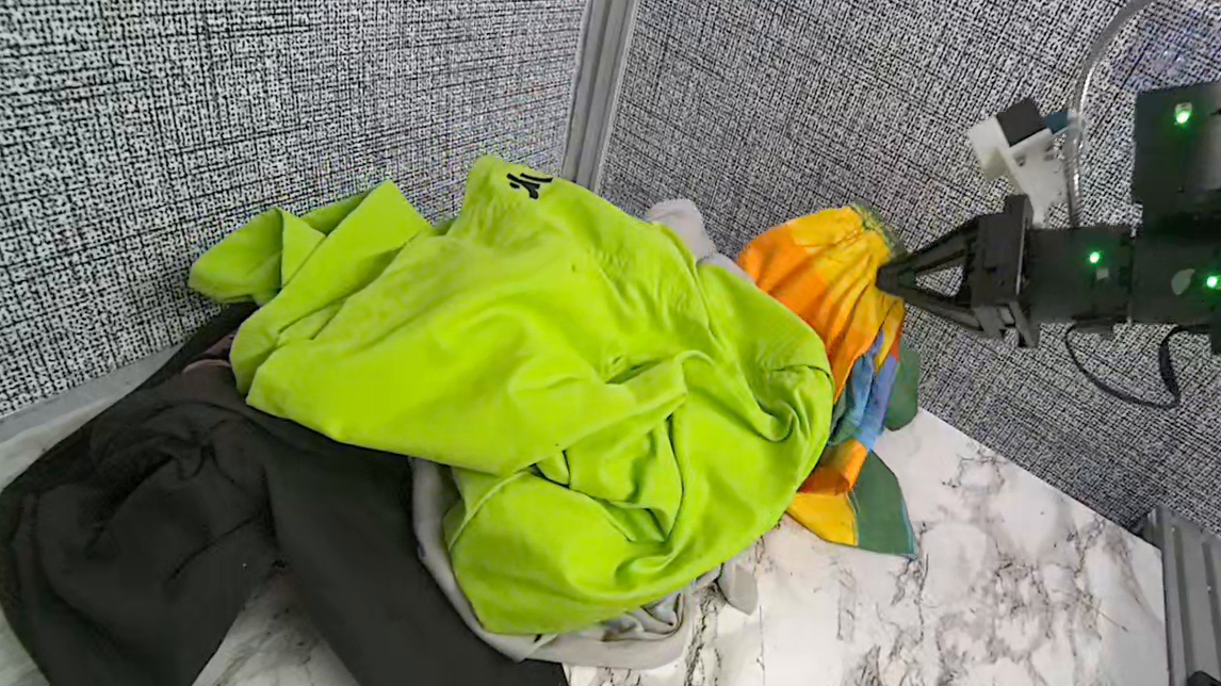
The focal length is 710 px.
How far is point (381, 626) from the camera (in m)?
0.35
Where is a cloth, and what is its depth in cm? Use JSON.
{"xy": [534, 346], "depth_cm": 39.7}
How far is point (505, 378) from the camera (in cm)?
37.9
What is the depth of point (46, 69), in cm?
39.6
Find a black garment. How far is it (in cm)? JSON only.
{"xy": [193, 493], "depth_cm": 34.2}
